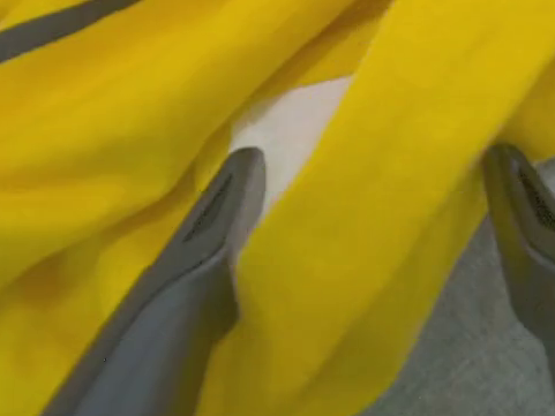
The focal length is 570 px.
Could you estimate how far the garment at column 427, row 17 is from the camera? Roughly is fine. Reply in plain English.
8 centimetres from the camera.
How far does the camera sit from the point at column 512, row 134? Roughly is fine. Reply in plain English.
Around 10 centimetres.
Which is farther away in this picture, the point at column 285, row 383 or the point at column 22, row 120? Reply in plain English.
The point at column 22, row 120.
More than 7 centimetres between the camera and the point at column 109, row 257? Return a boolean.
True
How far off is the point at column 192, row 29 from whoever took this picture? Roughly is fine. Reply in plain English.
I'd estimate 12 centimetres.
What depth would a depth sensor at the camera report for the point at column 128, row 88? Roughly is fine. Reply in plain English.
Roughly 11 centimetres from the viewpoint.
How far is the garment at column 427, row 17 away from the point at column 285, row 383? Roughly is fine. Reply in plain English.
Best guess: 6 centimetres.
